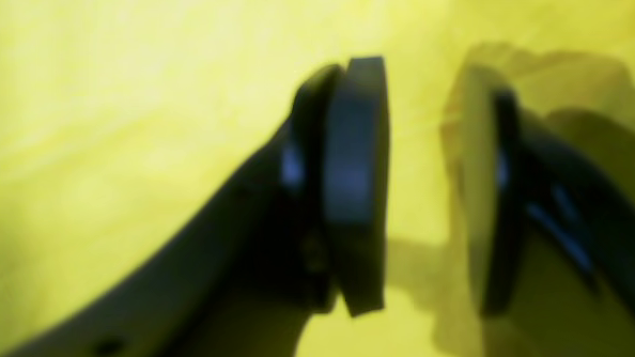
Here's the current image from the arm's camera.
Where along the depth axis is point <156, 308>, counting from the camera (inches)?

2.7 in

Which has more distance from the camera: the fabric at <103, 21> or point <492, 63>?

the fabric at <103, 21>

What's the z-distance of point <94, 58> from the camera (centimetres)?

22.4 cm

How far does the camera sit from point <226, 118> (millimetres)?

194 mm

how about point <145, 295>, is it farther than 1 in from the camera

yes

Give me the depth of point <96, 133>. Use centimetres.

22.1 cm

